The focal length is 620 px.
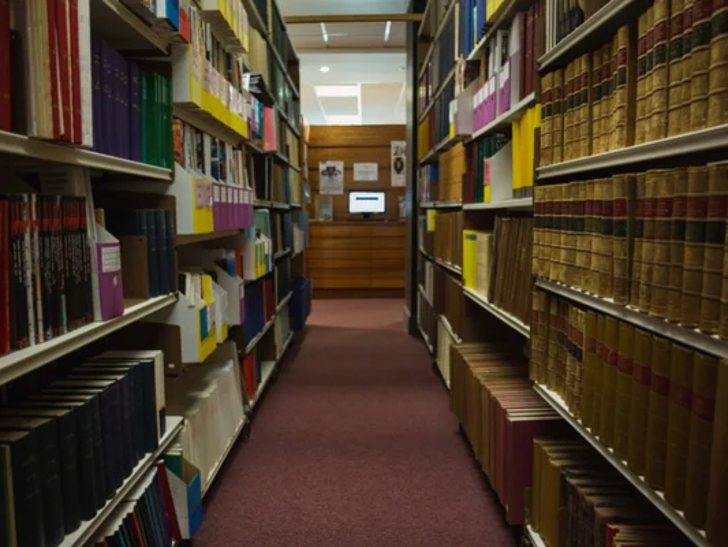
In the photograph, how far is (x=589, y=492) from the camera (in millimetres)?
1472

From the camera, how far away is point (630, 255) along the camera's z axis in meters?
1.26

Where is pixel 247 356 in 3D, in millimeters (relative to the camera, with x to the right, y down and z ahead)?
(-583, 415, 3082)

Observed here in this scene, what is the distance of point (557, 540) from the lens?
161 centimetres

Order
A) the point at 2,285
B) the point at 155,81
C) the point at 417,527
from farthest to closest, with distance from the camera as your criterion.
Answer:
the point at 417,527 → the point at 155,81 → the point at 2,285

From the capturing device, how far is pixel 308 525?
2089 millimetres

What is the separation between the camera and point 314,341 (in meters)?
5.20

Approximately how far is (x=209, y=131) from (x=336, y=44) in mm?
4949

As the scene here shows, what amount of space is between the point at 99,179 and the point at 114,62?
505 millimetres

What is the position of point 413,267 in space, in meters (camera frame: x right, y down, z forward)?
(0.44, -0.06, 5.56)

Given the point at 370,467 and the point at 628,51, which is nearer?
the point at 628,51

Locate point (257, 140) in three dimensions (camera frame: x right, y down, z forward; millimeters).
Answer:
(-575, -718, 3313)

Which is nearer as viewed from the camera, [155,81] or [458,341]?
[155,81]

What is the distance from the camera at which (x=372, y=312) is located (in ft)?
22.0

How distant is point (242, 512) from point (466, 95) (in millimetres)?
2043

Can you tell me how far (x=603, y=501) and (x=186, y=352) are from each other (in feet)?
4.07

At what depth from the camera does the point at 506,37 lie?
2.39 metres

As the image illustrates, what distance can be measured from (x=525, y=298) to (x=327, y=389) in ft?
6.60

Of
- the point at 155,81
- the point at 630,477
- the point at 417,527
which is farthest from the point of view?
the point at 417,527

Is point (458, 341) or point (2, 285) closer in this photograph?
point (2, 285)

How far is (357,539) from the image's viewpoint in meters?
2.00

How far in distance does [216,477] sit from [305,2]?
491 cm

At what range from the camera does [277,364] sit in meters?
4.10
